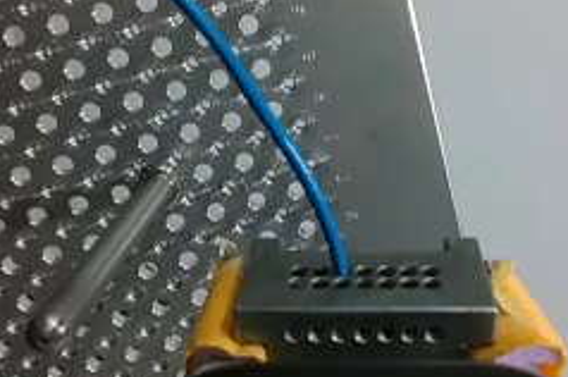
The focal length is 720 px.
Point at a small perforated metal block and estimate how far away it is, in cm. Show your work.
Pixel: (409, 308)
Edge pixels: (237, 301), (492, 298)
Size in the image = sqrt((492 - 237)^2 + (301 - 298)^2) = 255 px
Physical size: about 4.0 cm
Distance from the camera = focal length * physical size / size in the image = 720 * 4.0 / 255 = 11.3 cm
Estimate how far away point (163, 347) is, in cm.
36.0
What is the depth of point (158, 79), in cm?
32.6
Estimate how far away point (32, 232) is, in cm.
34.0
